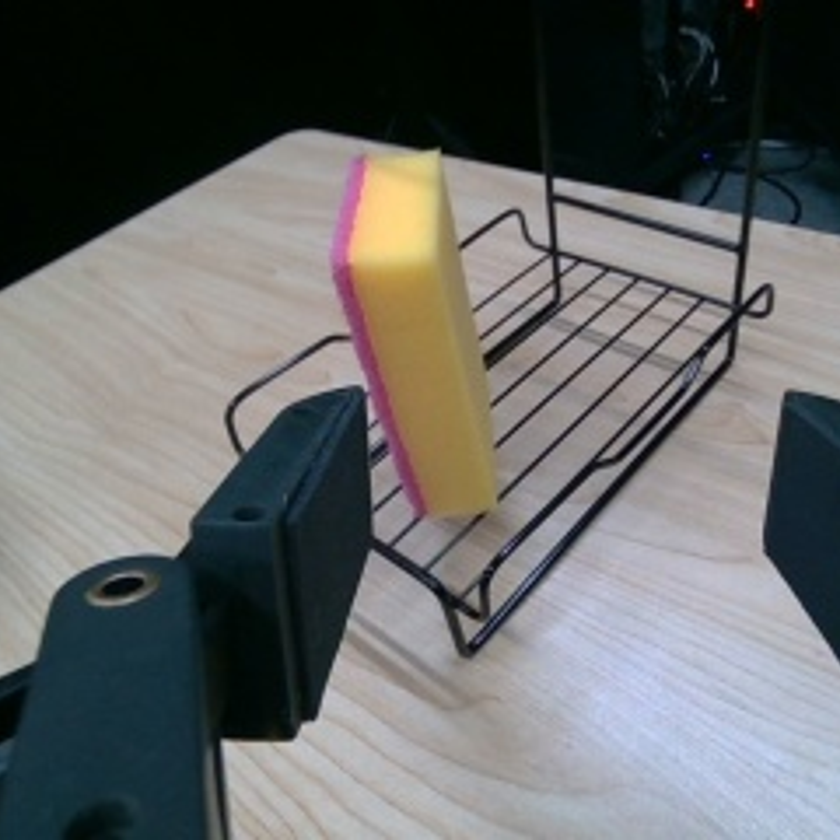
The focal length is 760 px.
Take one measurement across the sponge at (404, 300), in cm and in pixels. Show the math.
Physical size ≈ 12.4 cm
Edges: (374, 156), (449, 516)
Size in the image = √((449 − 374)² + (516 − 156)²) = 368 px
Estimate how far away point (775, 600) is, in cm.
27.3
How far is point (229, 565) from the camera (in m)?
0.069
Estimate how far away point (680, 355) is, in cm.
38.1
